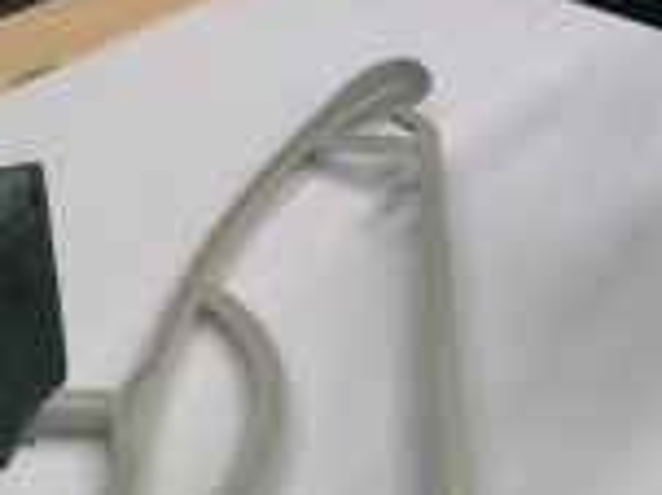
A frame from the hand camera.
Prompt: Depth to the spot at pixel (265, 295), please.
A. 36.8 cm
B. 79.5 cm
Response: A

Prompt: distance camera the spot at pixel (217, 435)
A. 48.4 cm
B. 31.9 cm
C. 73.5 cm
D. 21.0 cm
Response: B

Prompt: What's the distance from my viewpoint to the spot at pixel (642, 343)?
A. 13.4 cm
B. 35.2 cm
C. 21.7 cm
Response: B

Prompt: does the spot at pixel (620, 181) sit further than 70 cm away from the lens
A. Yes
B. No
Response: B

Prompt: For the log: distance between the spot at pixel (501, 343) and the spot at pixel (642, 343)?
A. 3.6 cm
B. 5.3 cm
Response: B

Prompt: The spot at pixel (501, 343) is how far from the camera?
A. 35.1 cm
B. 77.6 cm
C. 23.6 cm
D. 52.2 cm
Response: A

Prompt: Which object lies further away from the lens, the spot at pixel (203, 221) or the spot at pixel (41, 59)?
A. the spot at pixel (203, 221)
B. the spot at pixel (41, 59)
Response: B

